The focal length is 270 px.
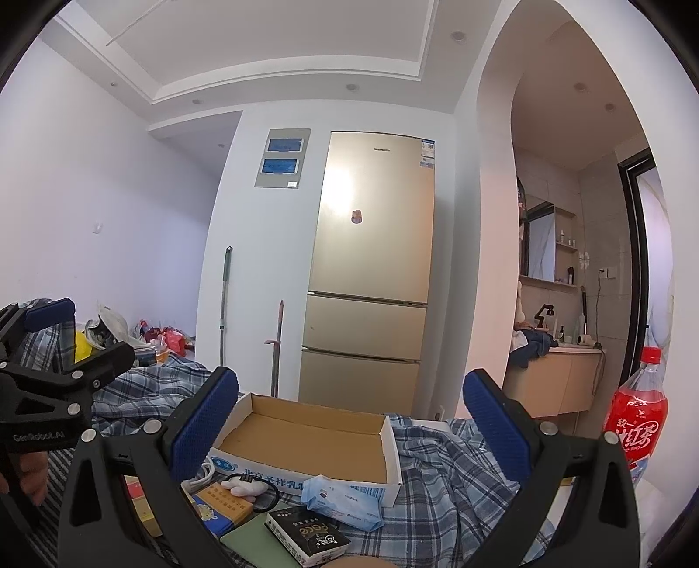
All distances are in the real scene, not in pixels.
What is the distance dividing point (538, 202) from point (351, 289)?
5.313 feet

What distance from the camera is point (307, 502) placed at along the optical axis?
188 mm

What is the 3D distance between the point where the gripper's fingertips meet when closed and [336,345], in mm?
1033

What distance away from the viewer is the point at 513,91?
1.008 meters

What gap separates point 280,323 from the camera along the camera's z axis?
4.466 feet

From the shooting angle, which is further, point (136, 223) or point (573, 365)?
point (136, 223)

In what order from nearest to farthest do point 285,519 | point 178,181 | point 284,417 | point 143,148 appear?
point 285,519 < point 284,417 < point 143,148 < point 178,181

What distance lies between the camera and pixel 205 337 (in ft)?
5.624

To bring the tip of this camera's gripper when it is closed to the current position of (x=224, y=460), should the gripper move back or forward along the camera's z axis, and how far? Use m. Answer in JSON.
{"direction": "forward", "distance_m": 0.107}

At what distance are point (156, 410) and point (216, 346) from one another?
1.569m

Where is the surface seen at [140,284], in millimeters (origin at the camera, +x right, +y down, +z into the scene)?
(-2324, -85, 2345)

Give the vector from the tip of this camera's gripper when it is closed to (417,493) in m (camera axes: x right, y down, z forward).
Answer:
(0.082, 0.207, 0.121)

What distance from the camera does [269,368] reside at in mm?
1676

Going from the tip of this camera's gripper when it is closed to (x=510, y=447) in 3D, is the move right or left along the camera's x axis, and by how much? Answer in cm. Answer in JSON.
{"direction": "right", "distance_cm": 5.2}

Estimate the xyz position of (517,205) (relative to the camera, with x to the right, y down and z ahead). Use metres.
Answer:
(0.894, -0.457, 1.167)

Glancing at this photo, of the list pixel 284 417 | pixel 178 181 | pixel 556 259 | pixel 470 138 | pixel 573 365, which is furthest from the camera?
pixel 178 181

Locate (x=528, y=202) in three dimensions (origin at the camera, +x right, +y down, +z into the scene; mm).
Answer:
(1335, -660, 1590)

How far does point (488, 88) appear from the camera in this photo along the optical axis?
1.054 m

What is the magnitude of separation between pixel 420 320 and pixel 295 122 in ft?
5.548

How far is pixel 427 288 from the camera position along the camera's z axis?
112.3 cm

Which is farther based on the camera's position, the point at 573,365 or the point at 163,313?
the point at 163,313

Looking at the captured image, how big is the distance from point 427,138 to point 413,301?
4.311ft

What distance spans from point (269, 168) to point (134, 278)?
1.984 m

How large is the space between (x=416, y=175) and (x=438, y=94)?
0.990 m

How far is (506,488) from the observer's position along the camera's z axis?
200 millimetres

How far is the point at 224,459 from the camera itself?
0.773ft

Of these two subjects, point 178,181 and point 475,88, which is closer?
point 475,88
